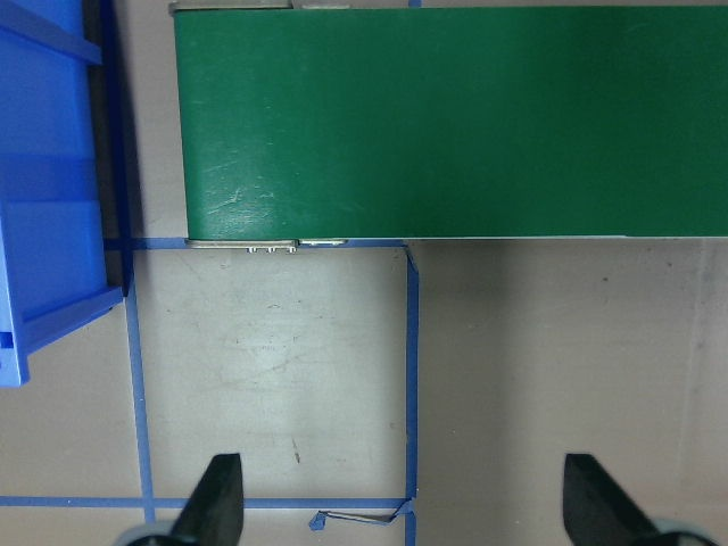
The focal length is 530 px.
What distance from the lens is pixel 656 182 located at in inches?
14.21

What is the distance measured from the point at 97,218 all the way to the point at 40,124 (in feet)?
0.312

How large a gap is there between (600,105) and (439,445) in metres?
0.305

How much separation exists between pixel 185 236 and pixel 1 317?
0.518ft

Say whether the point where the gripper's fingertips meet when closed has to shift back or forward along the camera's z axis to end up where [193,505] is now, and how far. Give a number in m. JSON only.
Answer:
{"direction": "back", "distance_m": 0.043}

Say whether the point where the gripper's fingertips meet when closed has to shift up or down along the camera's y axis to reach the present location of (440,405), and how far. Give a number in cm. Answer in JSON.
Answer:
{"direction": "down", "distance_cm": 5.7}

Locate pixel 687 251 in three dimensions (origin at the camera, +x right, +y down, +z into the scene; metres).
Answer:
(0.266, -0.019, 0.437)

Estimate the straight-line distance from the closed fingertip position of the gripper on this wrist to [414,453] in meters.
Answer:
0.330

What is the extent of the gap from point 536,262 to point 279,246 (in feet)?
0.705

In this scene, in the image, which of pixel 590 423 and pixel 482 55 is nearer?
pixel 482 55

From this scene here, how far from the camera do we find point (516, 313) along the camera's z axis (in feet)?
1.472

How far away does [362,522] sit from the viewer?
0.485 metres

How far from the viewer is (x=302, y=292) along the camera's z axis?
44.8 cm

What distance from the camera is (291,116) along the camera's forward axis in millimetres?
358

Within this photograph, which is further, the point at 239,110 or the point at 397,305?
the point at 397,305

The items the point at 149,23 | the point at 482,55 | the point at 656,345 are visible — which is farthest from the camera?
the point at 656,345

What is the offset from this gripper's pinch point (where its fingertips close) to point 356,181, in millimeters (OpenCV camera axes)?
(-20, -122, 204)

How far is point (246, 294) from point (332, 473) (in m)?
0.181

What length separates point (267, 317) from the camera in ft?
1.485

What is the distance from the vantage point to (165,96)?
42.1 cm

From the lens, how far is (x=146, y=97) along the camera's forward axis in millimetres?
421

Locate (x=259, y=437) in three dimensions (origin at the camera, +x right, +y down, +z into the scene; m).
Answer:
(-0.096, 0.145, 0.472)

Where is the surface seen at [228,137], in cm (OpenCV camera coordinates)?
(-9.5, -9.4, 36.1)

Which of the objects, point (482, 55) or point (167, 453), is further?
point (167, 453)

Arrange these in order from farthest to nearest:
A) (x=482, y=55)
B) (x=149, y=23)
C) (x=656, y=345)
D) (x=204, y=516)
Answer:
(x=656, y=345)
(x=149, y=23)
(x=482, y=55)
(x=204, y=516)

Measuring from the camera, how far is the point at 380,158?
0.362m

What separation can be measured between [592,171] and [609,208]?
2.9cm
